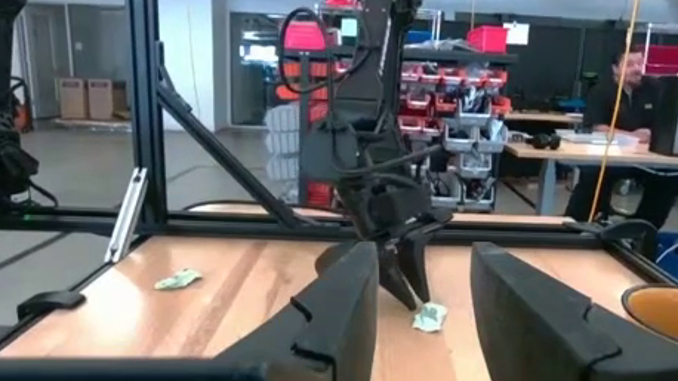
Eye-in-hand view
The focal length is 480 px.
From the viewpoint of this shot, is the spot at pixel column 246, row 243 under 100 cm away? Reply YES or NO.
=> YES
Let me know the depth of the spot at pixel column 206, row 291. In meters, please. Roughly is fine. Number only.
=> 0.58
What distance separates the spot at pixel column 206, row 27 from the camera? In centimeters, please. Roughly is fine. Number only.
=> 500
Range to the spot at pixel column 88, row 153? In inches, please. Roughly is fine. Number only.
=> 177
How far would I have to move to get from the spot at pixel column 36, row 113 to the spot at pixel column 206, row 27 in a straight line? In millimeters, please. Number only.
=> 1974
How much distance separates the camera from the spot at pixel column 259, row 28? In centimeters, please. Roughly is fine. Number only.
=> 505
